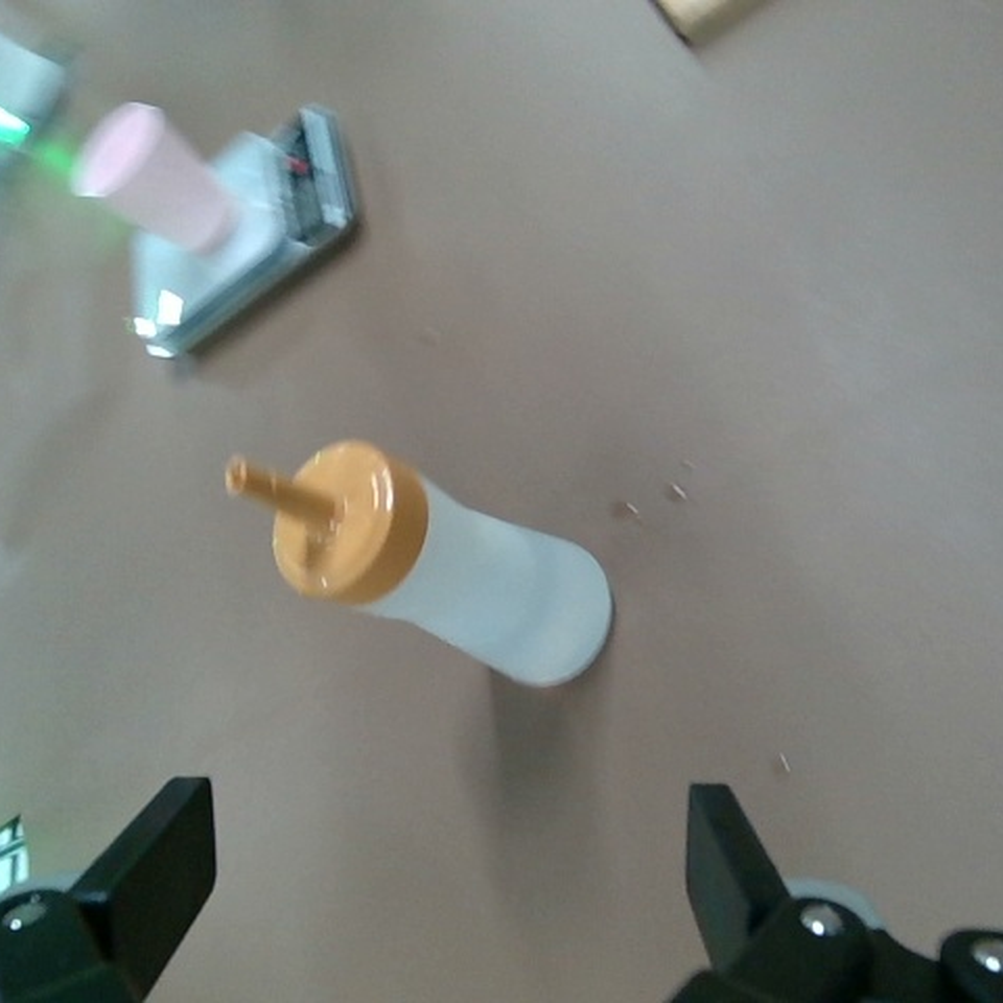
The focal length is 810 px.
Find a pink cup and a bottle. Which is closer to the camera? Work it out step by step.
Pink cup: at (136, 166), depth ≈ 53.8 cm
Bottle: at (372, 538), depth ≈ 24.8 cm
Compare the depths: 24.8 < 53.8
Closer: bottle
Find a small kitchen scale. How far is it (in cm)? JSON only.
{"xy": [289, 178], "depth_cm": 62.0}
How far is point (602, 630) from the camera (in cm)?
36.3
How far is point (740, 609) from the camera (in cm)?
34.7
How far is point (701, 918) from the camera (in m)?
0.137
